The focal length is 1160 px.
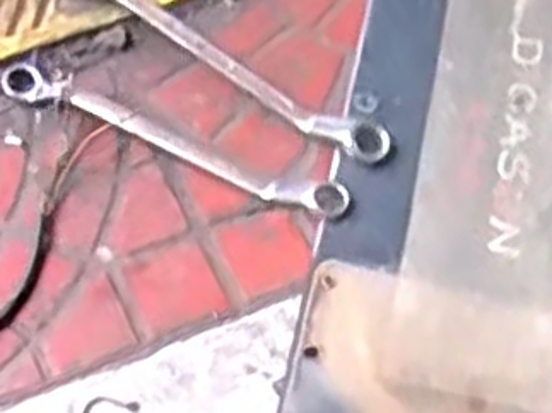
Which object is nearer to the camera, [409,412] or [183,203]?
[409,412]

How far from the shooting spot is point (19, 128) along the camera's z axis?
816 mm

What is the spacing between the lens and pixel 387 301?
733 millimetres

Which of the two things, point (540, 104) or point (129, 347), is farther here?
point (540, 104)

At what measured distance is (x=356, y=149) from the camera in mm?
782

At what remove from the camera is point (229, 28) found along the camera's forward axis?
0.879 m

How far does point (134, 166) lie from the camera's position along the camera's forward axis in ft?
2.603

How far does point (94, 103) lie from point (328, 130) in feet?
0.532

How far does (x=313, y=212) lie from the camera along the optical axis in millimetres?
765

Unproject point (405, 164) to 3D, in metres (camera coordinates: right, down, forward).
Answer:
(0.086, -0.028, 0.783)

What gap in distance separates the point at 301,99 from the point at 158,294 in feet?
0.614

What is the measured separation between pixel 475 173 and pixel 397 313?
11.6 centimetres

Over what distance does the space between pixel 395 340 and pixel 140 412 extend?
16.2 cm

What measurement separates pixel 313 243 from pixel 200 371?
0.110 m

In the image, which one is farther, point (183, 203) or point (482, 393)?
point (183, 203)

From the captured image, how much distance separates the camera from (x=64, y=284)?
743 millimetres

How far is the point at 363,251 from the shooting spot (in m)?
0.749

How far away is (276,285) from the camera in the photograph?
74.4cm

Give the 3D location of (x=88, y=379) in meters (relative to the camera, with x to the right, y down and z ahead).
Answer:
(-0.116, 0.107, 0.710)

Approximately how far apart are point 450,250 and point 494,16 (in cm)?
19.9

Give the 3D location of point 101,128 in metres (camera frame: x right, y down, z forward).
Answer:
(-0.120, -0.053, 0.793)
